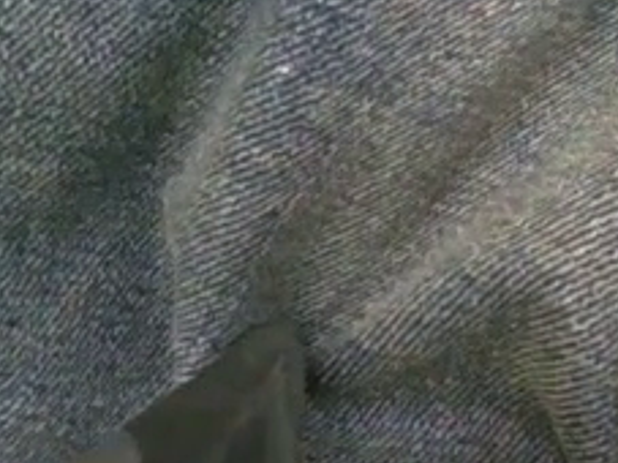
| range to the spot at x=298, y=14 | 10.2 centimeters |
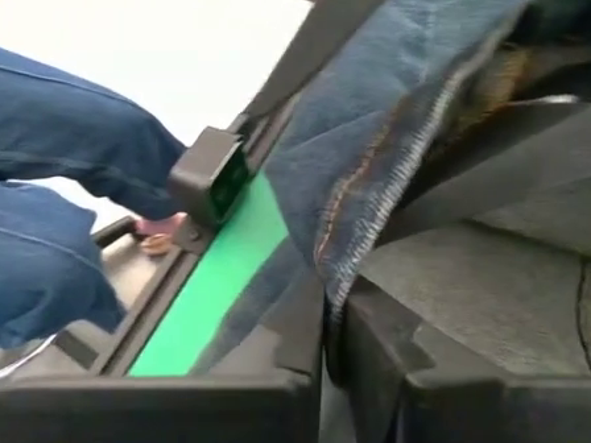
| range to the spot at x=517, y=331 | 17.2 centimeters |
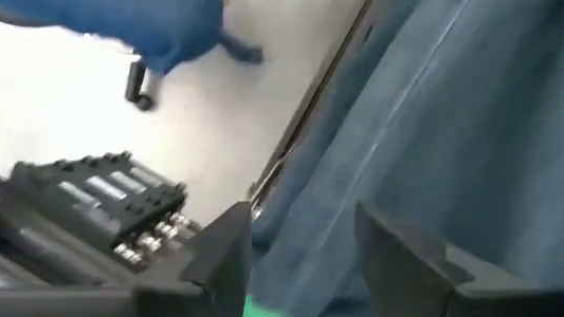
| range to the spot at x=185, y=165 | 116.9 centimeters |
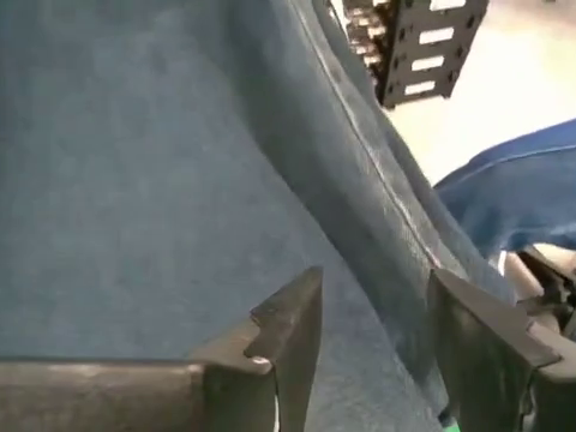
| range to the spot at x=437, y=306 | 9.0 centimeters |
